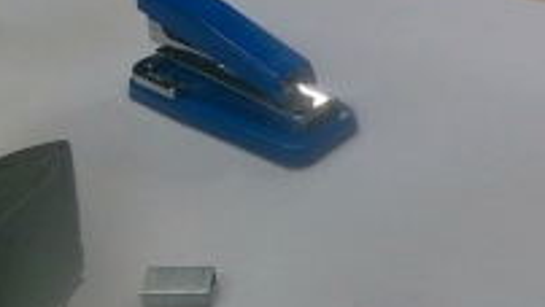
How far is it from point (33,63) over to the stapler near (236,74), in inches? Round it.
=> Approximately 7 in.
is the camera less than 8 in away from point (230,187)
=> No.
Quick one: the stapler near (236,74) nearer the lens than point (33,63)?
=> Yes.
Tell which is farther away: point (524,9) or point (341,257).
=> Point (524,9).
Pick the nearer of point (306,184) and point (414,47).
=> Point (306,184).
